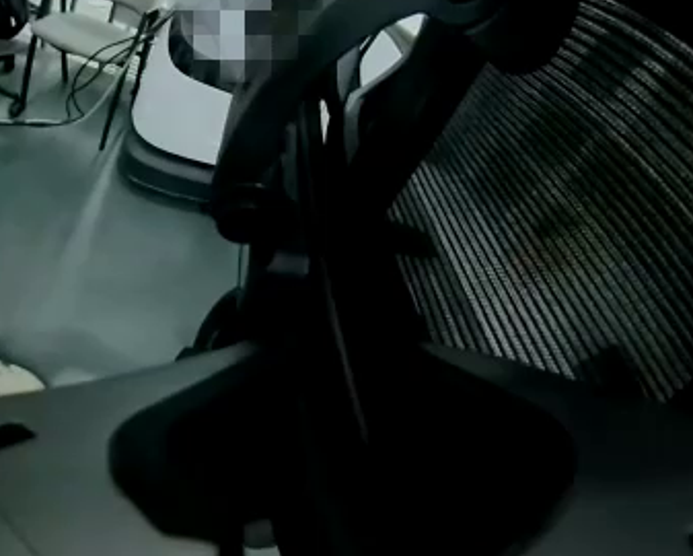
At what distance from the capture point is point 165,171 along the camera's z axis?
993mm

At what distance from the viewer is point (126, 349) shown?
31.51 inches

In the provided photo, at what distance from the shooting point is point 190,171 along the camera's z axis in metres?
1.046

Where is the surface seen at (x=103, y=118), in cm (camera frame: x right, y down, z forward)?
(-113.5, -66.3, 107.7)

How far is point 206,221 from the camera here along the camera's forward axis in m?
1.205

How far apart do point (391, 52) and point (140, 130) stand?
97.9 centimetres

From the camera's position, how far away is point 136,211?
1.015 metres

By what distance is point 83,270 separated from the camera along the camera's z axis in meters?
0.805

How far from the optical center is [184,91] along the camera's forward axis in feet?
2.610

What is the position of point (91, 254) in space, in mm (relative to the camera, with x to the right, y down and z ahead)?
(-815, -31, 842)

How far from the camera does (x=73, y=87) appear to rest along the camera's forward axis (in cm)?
96.7

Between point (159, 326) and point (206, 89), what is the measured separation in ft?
2.483

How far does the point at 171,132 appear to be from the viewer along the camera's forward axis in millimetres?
912

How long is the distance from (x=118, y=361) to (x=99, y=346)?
0.215 ft

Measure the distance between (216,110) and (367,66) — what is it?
0.612 metres

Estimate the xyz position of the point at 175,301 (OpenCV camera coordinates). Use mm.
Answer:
(-553, 97, 965)

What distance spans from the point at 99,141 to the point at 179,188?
0.467 meters
